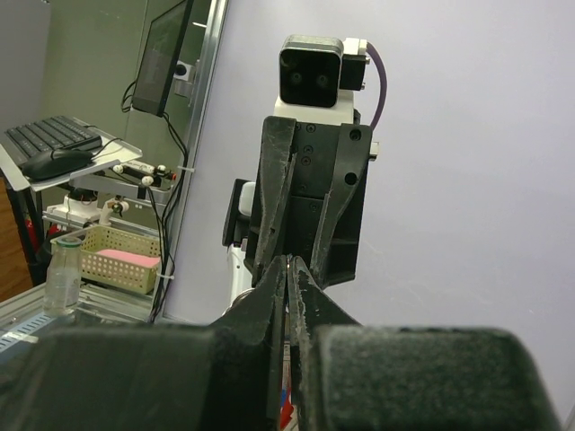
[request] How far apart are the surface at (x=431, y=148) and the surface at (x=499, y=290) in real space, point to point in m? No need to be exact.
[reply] about 0.35 m
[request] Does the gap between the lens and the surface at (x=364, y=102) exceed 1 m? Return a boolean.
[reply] false
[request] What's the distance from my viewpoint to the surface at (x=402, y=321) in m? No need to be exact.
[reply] about 0.81 m
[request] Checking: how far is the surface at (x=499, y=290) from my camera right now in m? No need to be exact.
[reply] about 0.78 m
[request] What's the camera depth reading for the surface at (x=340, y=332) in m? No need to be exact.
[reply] about 0.03 m
